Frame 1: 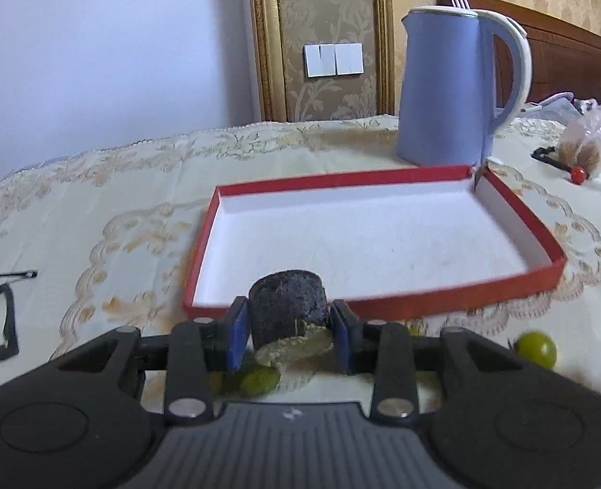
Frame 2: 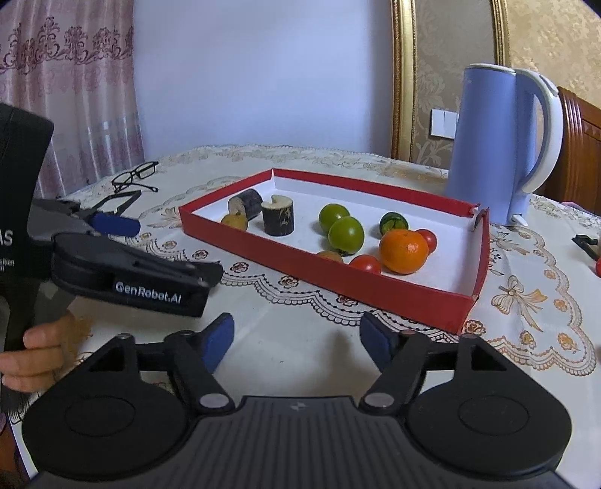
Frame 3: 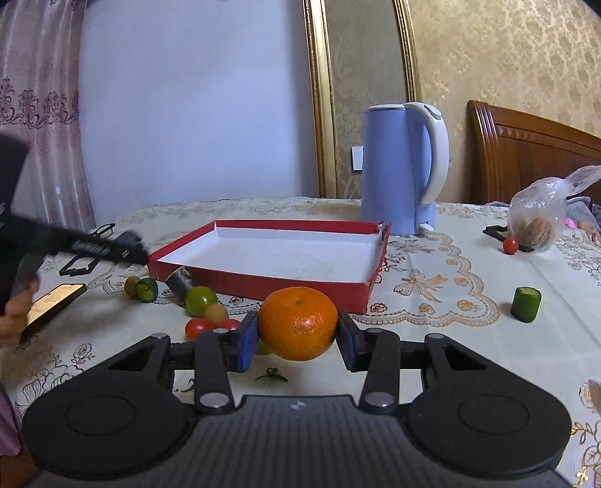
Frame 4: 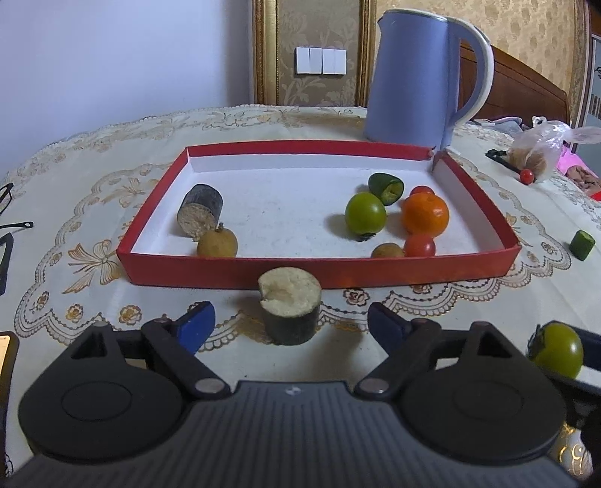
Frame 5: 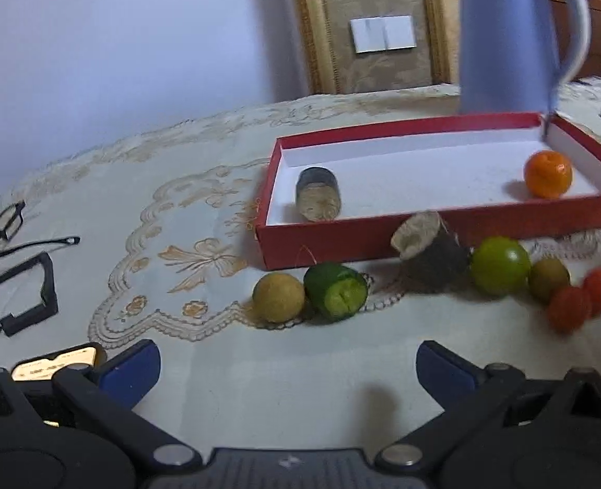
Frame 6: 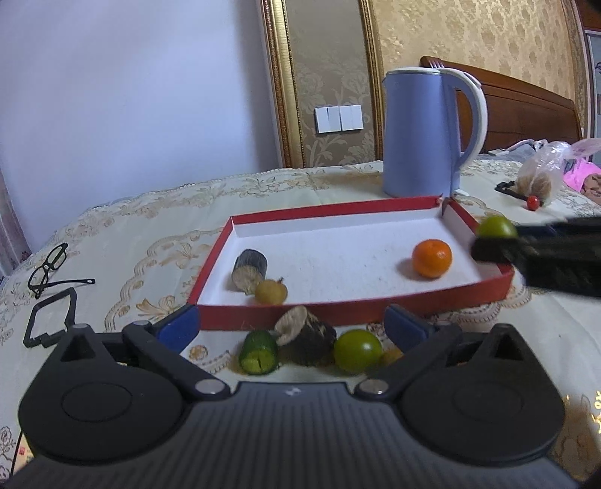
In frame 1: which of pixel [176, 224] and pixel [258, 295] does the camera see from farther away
Pixel [176, 224].

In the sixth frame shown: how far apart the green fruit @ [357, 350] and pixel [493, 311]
About 152mm.

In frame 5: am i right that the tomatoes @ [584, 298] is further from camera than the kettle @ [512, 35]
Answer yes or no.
No.

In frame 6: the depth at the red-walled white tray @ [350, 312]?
About 222mm.

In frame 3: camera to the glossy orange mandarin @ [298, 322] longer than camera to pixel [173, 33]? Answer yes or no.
No.

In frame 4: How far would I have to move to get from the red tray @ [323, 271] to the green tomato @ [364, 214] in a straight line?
About 71mm.

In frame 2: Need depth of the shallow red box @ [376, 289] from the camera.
About 197mm.

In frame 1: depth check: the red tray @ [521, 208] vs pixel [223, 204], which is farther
Pixel [223, 204].

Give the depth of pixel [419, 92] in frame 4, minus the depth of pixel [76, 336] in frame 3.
88mm.

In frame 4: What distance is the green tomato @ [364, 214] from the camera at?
About 218mm.

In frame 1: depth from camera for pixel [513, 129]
About 642mm.

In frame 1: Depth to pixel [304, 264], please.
About 317mm.

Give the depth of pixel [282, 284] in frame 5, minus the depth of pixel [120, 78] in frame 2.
-812mm.

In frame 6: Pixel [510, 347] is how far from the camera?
About 66mm.

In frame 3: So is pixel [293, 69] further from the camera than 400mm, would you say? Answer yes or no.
Yes.

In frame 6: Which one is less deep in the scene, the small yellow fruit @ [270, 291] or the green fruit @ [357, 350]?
The green fruit.

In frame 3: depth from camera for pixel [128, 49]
About 926mm.

